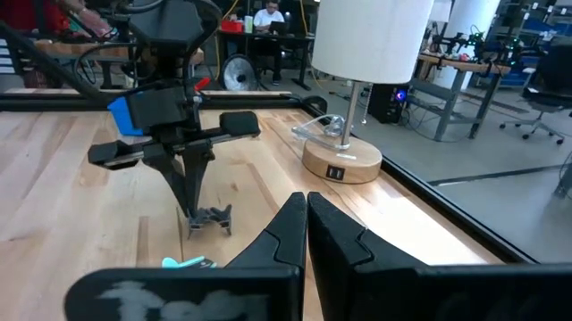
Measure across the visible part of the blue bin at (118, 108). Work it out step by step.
Actual span ≈ 7.4 cm
Opposite edges: (115, 101), (133, 136)
Apparent span = √((133 - 115)² + (136 - 101)²) = 39 px
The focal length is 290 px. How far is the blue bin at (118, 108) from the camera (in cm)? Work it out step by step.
Depth = focal length × actual span / apparent span = 290 × 7.4 / 39 = 55.0 cm
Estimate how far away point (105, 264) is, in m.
0.280
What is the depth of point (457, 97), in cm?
295.0
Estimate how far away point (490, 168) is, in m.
2.648
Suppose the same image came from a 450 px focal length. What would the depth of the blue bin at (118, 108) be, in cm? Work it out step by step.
Depth = focal length × actual span / apparent span = 450 × 7.4 / 39 = 85.4 cm
